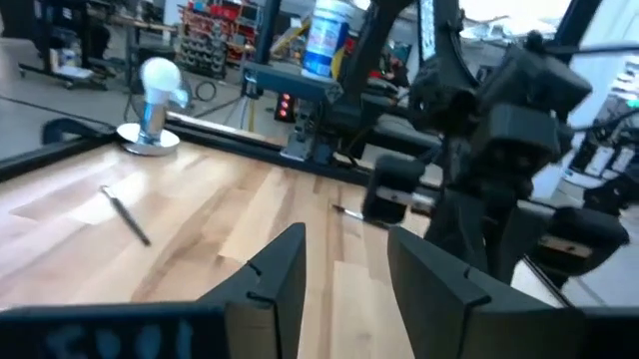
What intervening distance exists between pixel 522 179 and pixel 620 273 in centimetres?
340.1

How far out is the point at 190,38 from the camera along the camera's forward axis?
418.1 cm

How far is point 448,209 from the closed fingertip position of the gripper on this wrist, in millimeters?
155

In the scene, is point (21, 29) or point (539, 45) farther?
point (21, 29)

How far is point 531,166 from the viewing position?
236mm

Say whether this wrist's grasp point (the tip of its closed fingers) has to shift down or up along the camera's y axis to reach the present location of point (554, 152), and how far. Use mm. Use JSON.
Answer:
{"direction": "up", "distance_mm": 40}

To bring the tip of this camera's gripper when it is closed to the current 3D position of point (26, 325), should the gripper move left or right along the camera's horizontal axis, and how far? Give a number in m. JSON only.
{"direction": "left", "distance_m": 0.043}

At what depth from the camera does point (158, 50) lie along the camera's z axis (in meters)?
3.775

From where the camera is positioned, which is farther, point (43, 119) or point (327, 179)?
point (43, 119)

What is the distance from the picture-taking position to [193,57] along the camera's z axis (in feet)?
14.052

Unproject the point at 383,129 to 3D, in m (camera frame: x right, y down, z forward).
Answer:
(0.191, -0.166, 1.005)

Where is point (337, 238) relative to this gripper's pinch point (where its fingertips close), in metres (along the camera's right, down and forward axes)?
(0.012, 0.059, 0.340)

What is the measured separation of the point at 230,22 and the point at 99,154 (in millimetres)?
4391

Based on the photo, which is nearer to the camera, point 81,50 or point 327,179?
point 327,179

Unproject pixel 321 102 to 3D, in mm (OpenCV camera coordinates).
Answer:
(-1, -152, 613)

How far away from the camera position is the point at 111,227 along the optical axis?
35.1cm

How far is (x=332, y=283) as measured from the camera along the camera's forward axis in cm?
35.9

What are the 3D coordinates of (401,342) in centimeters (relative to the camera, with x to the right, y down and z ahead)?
(7.5, 15.2, 30.4)

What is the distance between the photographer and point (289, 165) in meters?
0.653

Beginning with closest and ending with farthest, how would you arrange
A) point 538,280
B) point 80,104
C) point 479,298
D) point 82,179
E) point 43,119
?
point 479,298 → point 82,179 → point 538,280 → point 43,119 → point 80,104

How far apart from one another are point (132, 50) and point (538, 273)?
4481 mm

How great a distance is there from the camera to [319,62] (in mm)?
901

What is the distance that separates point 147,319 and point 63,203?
43.5cm

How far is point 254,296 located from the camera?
0.061 meters

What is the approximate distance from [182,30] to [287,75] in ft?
13.035

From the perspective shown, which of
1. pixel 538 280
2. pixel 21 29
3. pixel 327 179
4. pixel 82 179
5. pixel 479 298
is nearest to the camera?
pixel 479 298

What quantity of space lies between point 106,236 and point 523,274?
1.839ft
